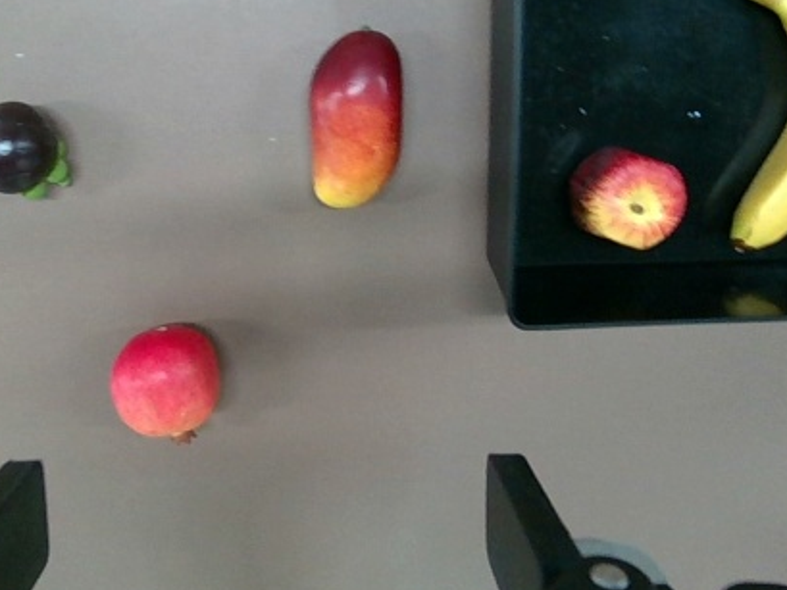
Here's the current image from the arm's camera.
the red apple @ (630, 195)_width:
8 cm.
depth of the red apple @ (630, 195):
49 cm.
